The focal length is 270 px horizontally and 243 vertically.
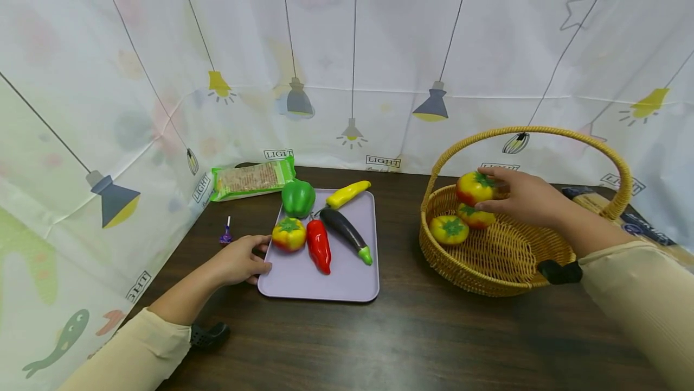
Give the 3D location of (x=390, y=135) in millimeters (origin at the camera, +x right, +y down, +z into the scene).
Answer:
(127, -163, 647)

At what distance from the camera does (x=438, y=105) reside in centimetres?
55.4

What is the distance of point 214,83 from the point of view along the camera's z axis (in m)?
0.61

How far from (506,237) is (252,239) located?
50.5cm

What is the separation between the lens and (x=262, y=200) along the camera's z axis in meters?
0.67

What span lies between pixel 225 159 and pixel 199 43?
315mm

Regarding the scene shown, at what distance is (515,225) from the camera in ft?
1.84

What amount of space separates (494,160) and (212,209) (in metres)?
0.71

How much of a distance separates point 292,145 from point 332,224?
0.31m

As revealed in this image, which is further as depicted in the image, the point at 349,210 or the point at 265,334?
the point at 349,210

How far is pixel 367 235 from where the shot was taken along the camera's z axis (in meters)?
0.55

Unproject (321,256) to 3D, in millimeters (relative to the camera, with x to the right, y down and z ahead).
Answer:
(-31, 124, 501)

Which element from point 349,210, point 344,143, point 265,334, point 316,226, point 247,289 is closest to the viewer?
point 265,334

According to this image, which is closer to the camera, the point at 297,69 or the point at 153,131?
the point at 153,131

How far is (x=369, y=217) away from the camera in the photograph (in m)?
0.59

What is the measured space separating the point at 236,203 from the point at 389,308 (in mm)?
443

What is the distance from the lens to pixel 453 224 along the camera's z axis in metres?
0.49

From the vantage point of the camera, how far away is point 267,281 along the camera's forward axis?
486mm

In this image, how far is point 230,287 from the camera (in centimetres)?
47.7

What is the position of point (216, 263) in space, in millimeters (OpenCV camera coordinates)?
(-191, 116, 420)

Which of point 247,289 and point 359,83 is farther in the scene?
point 359,83

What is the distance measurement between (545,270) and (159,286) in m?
0.64

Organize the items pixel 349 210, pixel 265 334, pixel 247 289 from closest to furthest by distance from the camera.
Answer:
pixel 265 334, pixel 247 289, pixel 349 210
